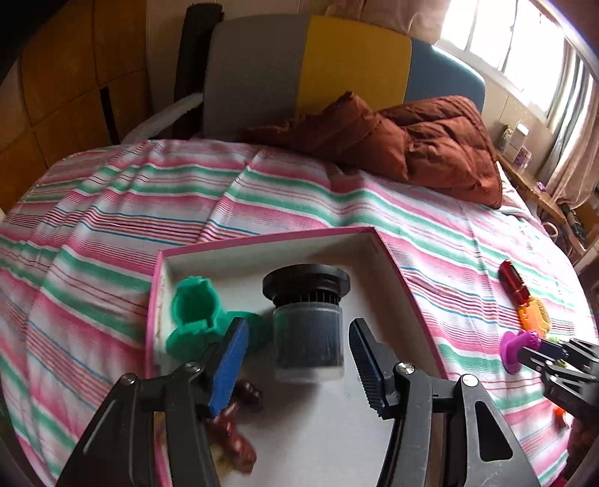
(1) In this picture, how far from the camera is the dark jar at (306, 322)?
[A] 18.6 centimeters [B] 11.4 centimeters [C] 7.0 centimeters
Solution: [B]
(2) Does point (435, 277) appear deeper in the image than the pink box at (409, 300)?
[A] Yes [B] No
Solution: [A]
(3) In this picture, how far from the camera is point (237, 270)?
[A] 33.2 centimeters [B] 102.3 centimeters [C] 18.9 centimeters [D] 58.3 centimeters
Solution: [C]
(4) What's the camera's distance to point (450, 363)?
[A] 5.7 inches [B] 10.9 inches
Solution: [A]
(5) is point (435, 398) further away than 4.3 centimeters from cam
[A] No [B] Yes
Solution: [B]
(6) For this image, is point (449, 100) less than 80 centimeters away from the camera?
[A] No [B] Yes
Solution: [B]
